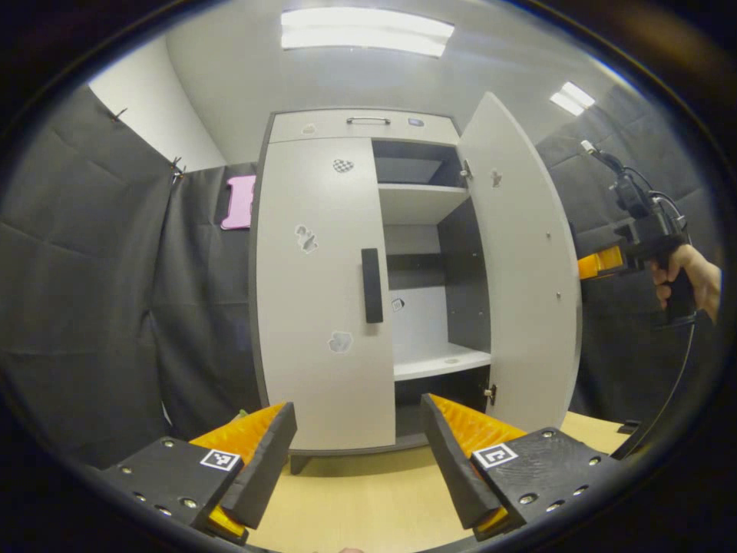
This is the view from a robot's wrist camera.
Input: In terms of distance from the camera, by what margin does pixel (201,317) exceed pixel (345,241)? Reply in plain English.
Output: It's 0.405 m deeper.
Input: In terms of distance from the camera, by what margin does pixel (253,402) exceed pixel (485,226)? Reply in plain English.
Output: It's 0.397 m deeper.
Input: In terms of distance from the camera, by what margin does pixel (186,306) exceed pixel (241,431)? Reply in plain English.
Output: It's 0.784 m deeper.
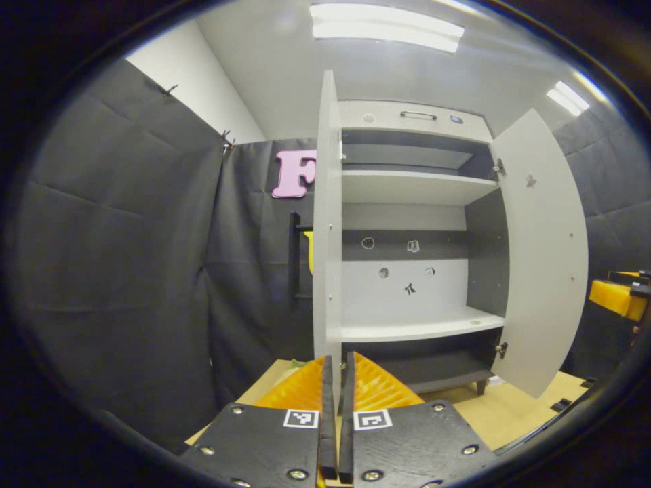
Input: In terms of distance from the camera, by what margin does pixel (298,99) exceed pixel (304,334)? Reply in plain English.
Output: It's 0.192 m deeper.
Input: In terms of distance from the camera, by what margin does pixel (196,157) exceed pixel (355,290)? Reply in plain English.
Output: It's 0.063 m deeper.
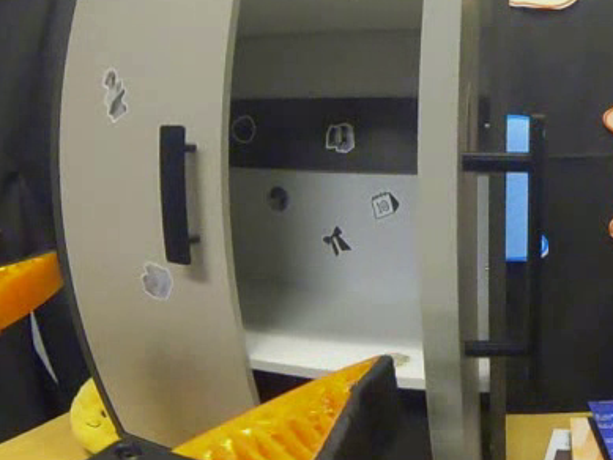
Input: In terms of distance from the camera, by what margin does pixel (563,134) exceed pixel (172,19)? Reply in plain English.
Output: It's 0.177 m deeper.
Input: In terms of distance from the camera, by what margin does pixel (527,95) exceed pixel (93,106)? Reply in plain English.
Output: It's 0.153 m deeper.
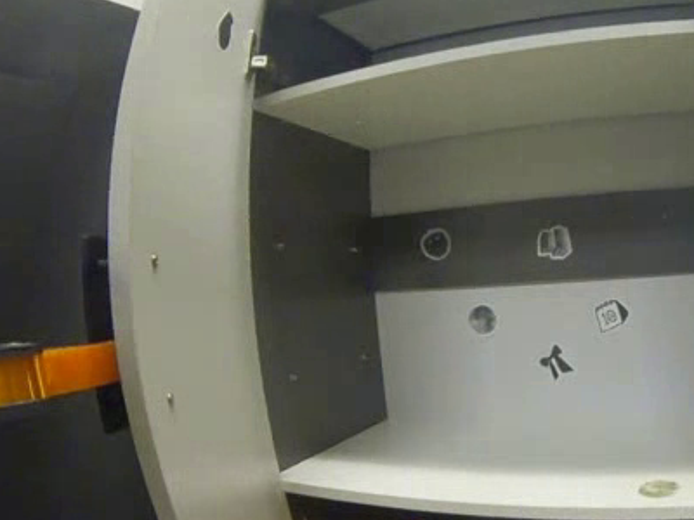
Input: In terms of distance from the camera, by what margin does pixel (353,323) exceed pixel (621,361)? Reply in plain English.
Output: It's 0.135 m deeper.
